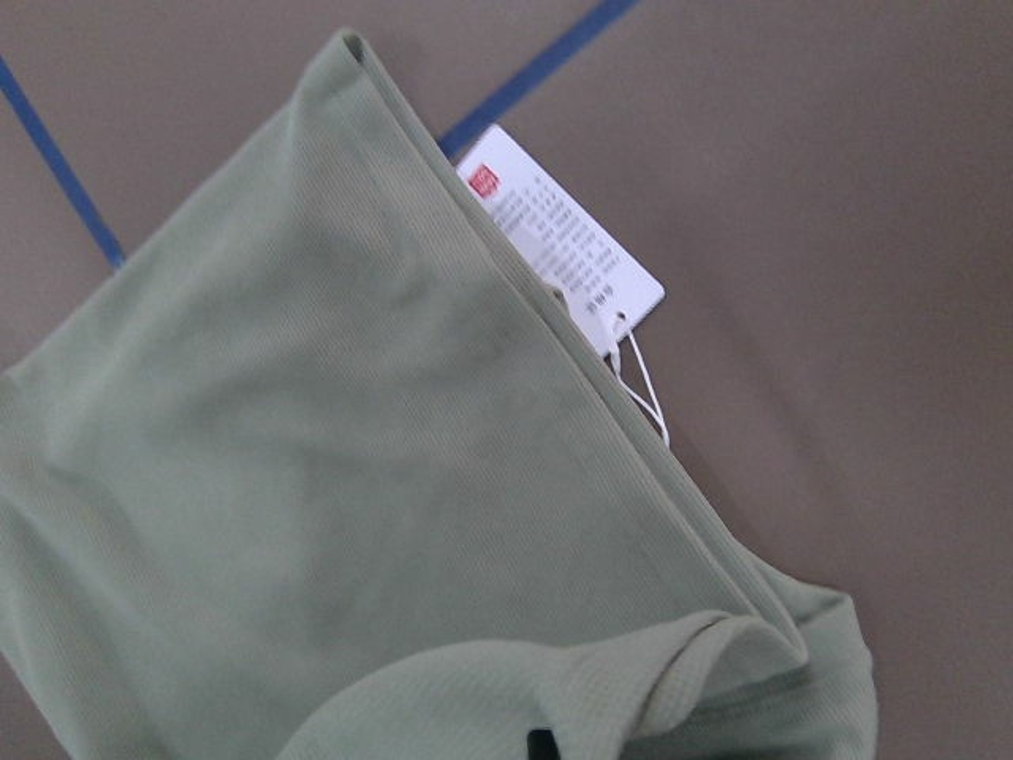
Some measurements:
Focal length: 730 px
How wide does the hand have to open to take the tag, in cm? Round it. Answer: 3 cm.
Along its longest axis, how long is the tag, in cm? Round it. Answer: 10 cm.
